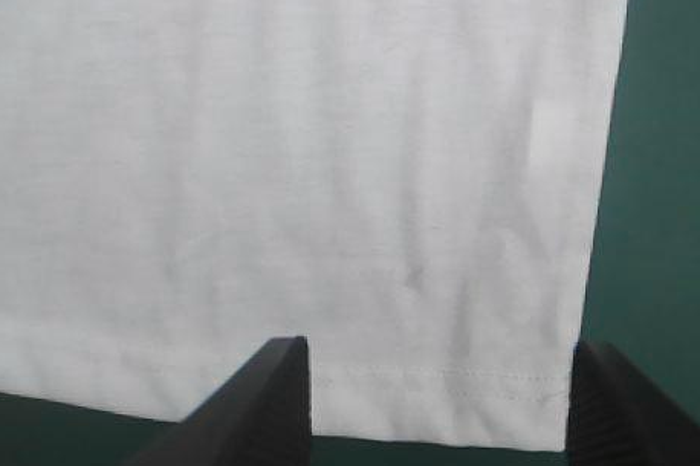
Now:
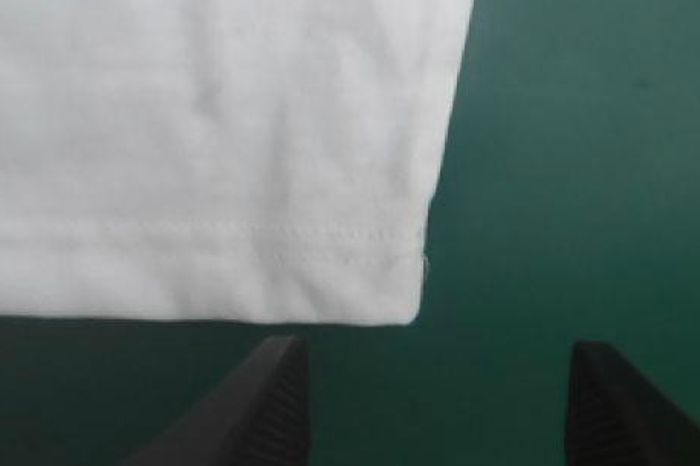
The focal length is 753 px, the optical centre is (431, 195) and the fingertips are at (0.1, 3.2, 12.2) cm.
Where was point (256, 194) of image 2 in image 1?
[447, 346]
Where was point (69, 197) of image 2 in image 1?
[325, 347]
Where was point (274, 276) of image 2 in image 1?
[460, 409]
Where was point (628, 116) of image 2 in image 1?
out of view
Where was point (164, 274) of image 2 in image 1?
[384, 405]
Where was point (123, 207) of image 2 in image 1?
[359, 354]
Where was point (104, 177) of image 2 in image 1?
[347, 333]
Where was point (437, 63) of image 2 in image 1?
[574, 246]
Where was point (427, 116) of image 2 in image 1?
[568, 286]
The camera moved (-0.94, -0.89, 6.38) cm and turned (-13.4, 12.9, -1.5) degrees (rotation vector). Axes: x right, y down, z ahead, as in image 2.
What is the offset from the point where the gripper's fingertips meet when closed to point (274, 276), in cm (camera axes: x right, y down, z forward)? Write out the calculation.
Match in image 1: (460, 409)
Lens distortion: small
Without the rotation = (460, 409) rotated by (13.4, -12.9, 1.5) degrees = (287, 227)
Parallax in y = 227 - 276 = -49 px
Pixels from centre = 227 - 195 = 32 px
Depth = (focal length * move down - pixels from centre * move ahead) / parallax = (753 * (-0.89) - 32 * 6.38) / (-49) = (-670.17 - 204.16) / (-49) = -874.33 / (-49) = 17.8 cm
Right of the camera = (x - centre x) * depth / focal length = (274 - 431) * 17.8 / 753 = -3.7 cm
Down from the camera = (y - centre y) * depth / focal length = (276 - 195) * 17.8 / 753 = 1.9 cm
Offset = (right, down, depth) - fingertips = (-3.7, 1.9, 17.8) - (0.1, 3.2, 12.2) = (-3.8, -1.3, 5.6) cm
Between the fingers? no
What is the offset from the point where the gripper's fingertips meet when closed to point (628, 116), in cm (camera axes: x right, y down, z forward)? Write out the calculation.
Match in image 1: out of view, so can't triangulate
Estimated depth ~ 18.4 cm
Right of the camera = (x - centre x) * depth / focal length = (628 - 431) * 18.4 / 753 = 4.8 cm
Down from the camera = (y - centre y) * depth / focal length = (116 - 195) * 18.4 / 753 = -1.9 cm
Offset = (right, down, depth) - fingertips = (4.8, -1.9, 18.4) - (0.1, 3.2, 12.2) = (4.7, -5.1, 6.2) cm
Between the fingers? no
